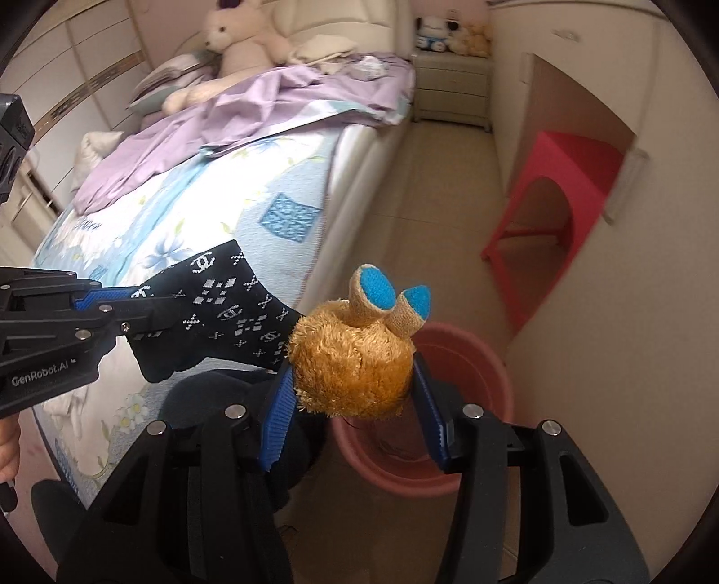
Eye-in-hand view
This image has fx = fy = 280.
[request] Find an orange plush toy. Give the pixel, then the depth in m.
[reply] 351,369, 0.10 m
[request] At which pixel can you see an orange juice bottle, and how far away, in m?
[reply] No orange juice bottle in view, so I can't say.
